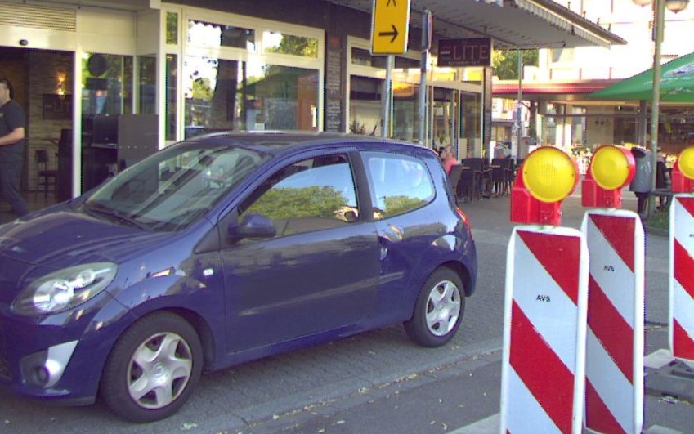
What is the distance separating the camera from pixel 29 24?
33.1 ft

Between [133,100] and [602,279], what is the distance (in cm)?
651

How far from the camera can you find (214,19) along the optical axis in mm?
11294

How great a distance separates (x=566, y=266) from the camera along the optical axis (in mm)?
9160

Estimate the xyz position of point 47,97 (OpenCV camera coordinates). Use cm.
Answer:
(-599, -229, 1591)

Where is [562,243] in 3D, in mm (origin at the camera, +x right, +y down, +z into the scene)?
(2836, 323, 10845)

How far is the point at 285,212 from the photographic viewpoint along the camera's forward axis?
261 inches

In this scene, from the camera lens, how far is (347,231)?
518 centimetres

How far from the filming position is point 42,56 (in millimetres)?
15860

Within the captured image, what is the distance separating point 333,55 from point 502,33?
6790mm

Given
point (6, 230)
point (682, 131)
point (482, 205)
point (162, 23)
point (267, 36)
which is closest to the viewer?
point (6, 230)

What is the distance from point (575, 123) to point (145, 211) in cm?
3658

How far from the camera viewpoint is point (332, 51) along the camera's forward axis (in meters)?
13.7

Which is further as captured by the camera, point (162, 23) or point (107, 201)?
point (162, 23)

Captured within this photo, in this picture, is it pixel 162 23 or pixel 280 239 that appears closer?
pixel 280 239

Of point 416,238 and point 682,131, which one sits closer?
point 416,238

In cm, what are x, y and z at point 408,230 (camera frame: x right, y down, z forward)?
(41, 8, 557)

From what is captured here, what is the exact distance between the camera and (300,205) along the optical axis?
21.8 ft

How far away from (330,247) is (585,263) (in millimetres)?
5187

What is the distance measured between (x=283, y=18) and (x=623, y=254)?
6.04 metres

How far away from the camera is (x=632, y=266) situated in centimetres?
939

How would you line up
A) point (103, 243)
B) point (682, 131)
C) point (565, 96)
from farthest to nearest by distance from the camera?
point (682, 131) → point (565, 96) → point (103, 243)

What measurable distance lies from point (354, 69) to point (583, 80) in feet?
65.4
